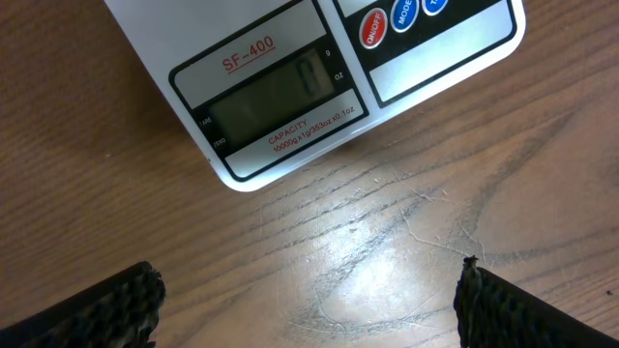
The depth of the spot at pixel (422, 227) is 0.172 m.
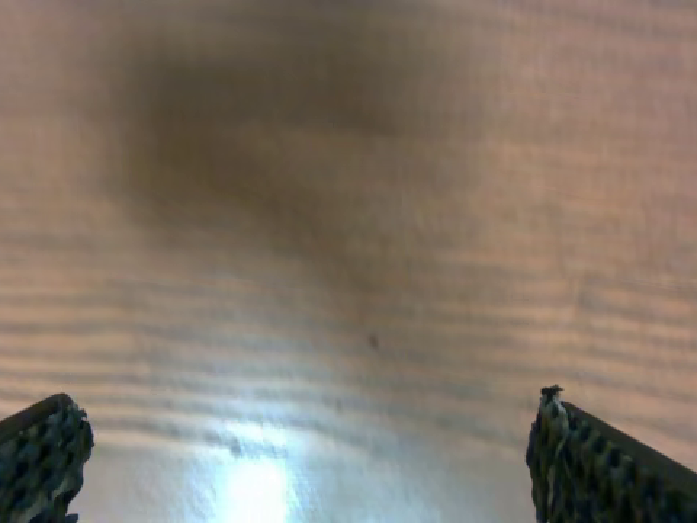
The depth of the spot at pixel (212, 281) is 0.201 m.
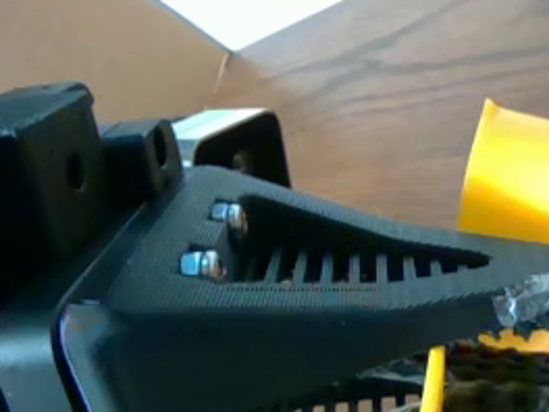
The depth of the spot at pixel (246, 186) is 0.136 m.
